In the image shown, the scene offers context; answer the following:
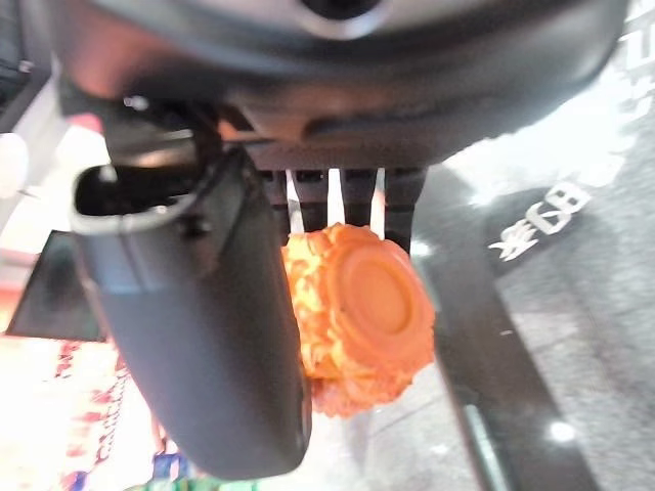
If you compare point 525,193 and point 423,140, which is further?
point 525,193

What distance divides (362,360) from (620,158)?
15.4 cm

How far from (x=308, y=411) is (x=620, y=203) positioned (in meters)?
0.165

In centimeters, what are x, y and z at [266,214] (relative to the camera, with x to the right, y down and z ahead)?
(-1.2, -0.8, 6.1)

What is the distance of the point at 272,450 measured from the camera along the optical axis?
7.4 centimetres

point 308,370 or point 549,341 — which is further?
point 549,341

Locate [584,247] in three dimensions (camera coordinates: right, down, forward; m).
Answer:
(0.126, -0.004, 0.150)

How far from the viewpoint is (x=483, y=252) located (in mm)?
206

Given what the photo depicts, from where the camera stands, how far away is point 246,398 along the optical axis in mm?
64

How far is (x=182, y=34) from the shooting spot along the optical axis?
39 mm

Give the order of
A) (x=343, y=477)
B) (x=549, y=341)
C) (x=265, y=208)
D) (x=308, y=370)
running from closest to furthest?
(x=265, y=208) < (x=308, y=370) < (x=549, y=341) < (x=343, y=477)

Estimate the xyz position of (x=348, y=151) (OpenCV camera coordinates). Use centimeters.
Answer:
(0.5, -2.4, 7.3)

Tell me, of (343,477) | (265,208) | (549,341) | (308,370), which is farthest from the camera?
(343,477)

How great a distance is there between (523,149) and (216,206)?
21.0 cm

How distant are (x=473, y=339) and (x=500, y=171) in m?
0.113

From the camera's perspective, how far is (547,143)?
0.592 feet

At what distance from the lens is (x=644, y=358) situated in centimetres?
12.3

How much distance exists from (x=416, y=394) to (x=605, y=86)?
0.221 meters

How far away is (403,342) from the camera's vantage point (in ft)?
0.419

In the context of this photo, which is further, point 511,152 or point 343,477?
point 343,477

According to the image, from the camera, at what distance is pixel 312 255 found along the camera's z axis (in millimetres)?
124

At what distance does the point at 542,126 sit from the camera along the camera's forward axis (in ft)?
0.603

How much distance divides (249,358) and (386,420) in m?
0.243
